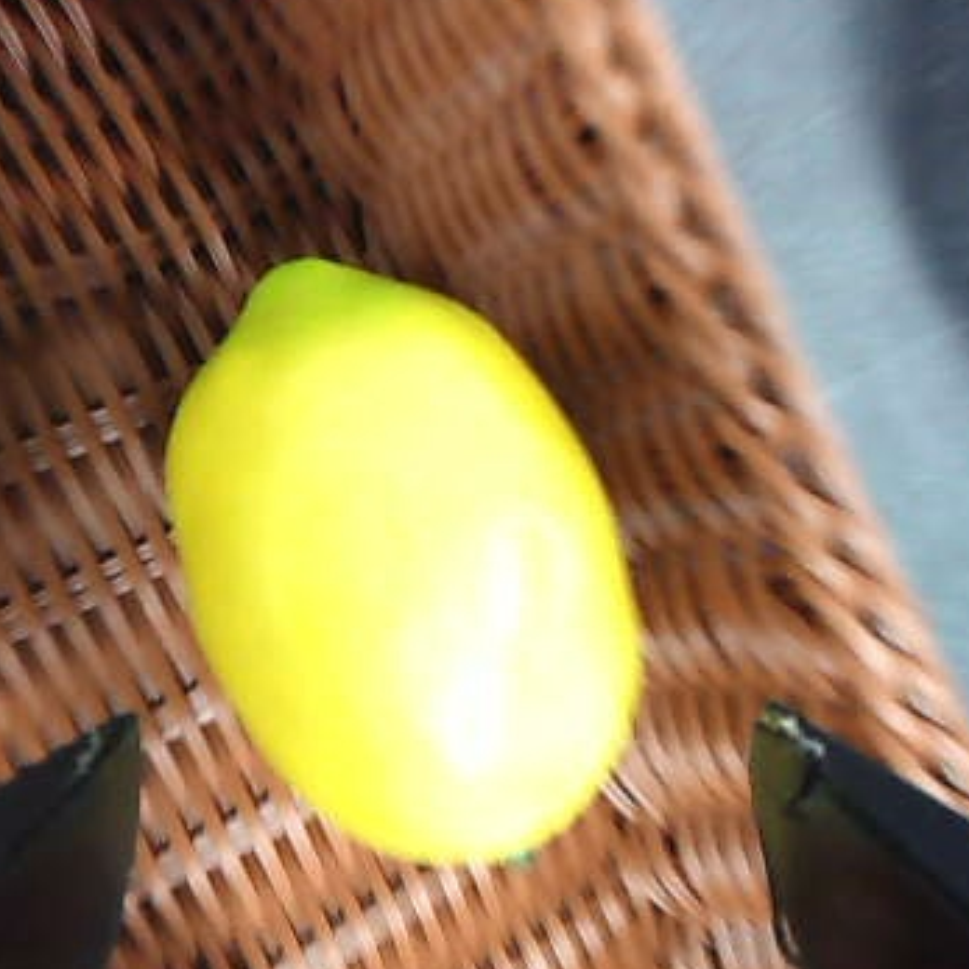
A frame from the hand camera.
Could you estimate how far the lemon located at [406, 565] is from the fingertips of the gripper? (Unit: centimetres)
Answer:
2.5 centimetres
